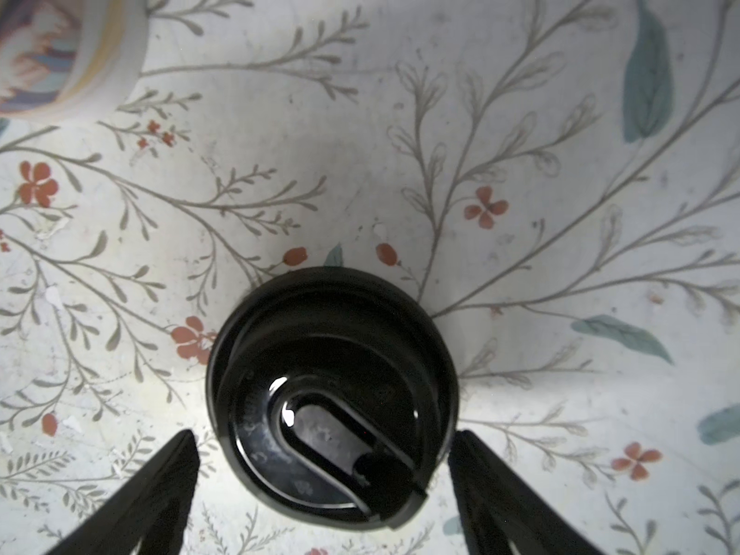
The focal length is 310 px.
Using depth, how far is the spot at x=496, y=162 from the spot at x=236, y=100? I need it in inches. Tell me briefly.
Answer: Around 3.3 inches, point to point.
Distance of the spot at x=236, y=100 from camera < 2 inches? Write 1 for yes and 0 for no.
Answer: 0
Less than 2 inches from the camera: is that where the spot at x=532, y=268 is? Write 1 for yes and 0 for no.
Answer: 0
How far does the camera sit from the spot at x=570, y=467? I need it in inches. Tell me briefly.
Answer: That's 5.1 inches.
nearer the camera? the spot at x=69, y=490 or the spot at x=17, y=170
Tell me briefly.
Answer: Should be the spot at x=17, y=170.
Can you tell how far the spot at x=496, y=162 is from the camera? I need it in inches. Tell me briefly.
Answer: Estimated at 4.0 inches.
